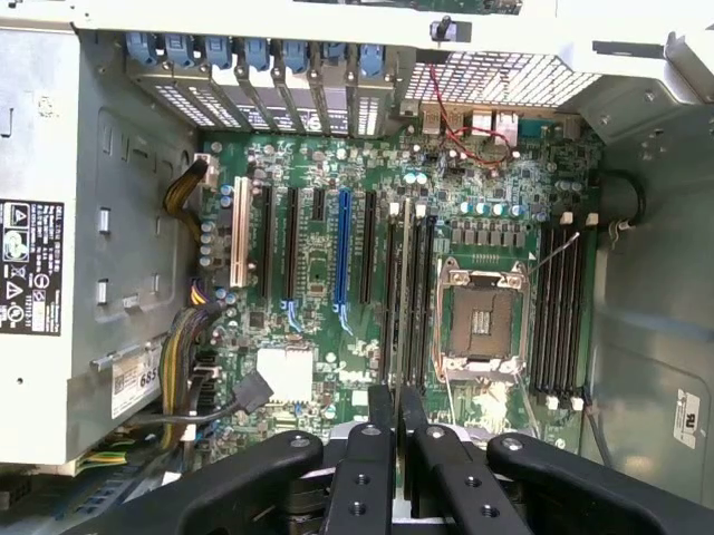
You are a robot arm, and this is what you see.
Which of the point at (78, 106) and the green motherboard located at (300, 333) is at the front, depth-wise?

The point at (78, 106)

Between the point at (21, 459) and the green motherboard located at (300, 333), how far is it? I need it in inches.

~7.5 inches

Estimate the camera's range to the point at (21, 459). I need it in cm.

~20.9 centimeters

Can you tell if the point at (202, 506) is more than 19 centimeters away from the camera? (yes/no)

No

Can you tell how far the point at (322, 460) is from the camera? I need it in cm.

~10.3 centimeters

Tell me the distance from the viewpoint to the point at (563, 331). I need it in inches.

~14.0 inches

